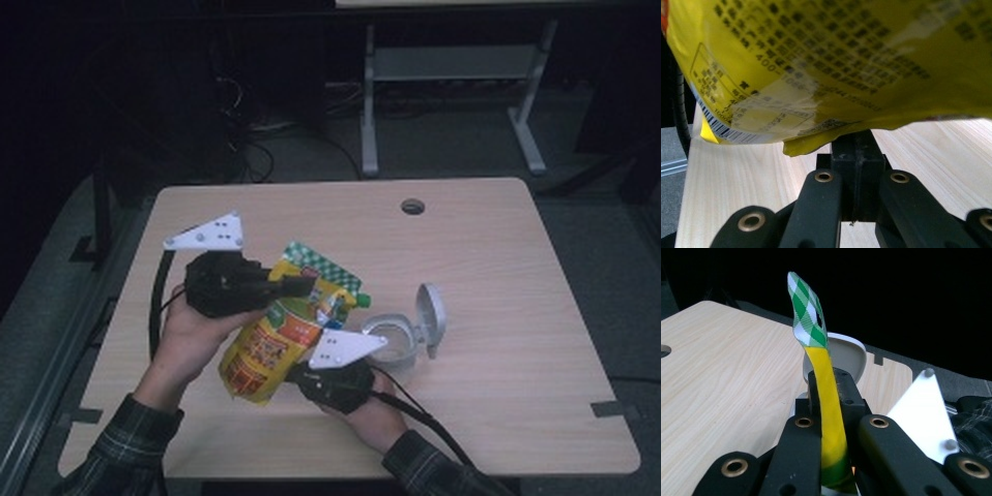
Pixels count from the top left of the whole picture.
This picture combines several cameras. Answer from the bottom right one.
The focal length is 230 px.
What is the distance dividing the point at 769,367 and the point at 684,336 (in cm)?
21.1

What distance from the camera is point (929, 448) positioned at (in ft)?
0.470

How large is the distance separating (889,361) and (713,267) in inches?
55.66

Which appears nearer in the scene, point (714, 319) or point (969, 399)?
point (969, 399)

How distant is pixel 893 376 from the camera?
524mm

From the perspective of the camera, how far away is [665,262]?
123.8 cm

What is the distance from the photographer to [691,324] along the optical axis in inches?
20.32

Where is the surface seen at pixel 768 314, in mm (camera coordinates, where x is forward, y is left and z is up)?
(1600, 425, 417)

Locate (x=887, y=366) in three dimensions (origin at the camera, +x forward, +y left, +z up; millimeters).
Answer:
(549, -143, 14)

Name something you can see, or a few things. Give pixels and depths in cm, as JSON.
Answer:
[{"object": "pouch", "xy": [822, 372], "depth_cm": 7.4}]

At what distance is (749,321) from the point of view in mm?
574

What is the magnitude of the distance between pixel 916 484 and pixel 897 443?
15 millimetres

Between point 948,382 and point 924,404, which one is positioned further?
point 948,382

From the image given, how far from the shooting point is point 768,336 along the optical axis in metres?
0.542

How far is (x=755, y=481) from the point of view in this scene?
0.052 m

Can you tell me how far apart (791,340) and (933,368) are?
146.2 cm

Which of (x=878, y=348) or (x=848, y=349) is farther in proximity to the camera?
(x=878, y=348)

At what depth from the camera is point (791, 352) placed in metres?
0.512
